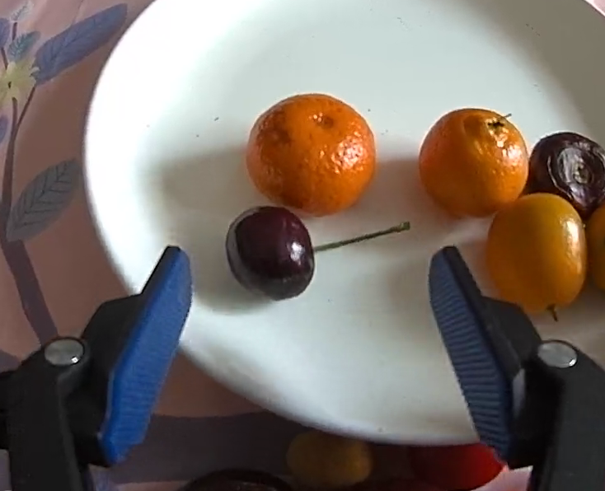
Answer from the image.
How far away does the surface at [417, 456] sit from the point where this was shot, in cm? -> 14 cm.
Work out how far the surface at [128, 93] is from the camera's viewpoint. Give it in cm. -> 19 cm.
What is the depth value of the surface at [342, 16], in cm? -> 24 cm.
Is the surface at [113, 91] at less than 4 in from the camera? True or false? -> False.
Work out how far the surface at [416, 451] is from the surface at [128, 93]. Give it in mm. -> 170 mm.
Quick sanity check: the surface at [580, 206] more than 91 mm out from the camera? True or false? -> True.
